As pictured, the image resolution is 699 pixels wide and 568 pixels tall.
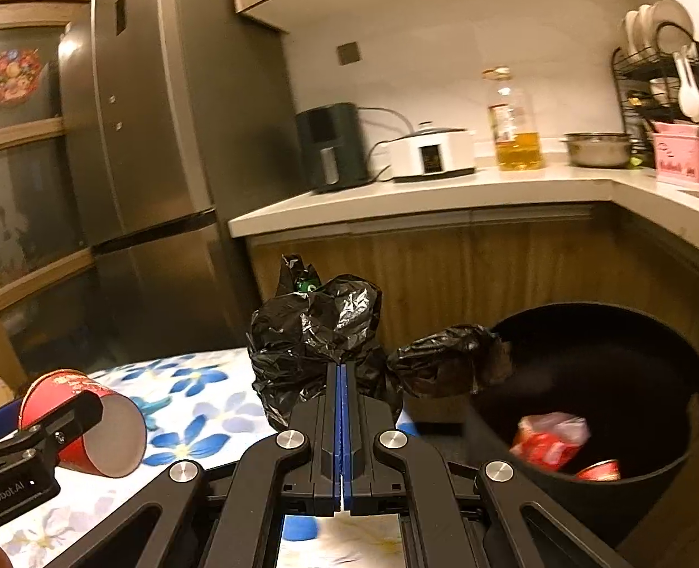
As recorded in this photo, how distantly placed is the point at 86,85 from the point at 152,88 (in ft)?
1.41

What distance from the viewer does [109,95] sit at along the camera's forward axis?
2.456ft

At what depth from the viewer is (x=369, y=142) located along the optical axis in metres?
1.25

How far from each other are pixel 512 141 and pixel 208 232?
0.93m

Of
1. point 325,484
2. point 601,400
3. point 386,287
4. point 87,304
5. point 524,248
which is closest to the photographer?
point 325,484

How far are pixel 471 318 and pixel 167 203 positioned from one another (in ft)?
2.83

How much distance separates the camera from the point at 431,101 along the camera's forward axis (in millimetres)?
1121

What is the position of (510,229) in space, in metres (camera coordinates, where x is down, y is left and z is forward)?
(-0.123, -0.362, 0.700)

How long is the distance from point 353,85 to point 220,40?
558mm

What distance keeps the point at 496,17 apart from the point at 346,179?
89.9 cm

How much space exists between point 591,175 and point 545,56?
2.157ft

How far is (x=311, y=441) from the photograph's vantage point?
8.4 centimetres

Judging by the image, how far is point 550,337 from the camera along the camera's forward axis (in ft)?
1.03

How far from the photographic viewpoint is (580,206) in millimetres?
620

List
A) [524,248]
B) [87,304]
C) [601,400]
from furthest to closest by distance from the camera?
1. [87,304]
2. [524,248]
3. [601,400]

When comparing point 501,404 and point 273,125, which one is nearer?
point 501,404

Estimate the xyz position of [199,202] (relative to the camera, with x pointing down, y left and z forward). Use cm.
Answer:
(-21.6, 39.3, 82.0)

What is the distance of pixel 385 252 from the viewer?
82.2 cm

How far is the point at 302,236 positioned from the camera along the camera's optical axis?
34.65 inches

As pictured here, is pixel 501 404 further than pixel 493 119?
No

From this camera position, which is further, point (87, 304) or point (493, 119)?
point (87, 304)

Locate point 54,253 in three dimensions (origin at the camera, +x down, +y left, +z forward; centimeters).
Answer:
(-13.2, 120.7, 100.2)

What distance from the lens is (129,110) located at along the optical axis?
74.5cm
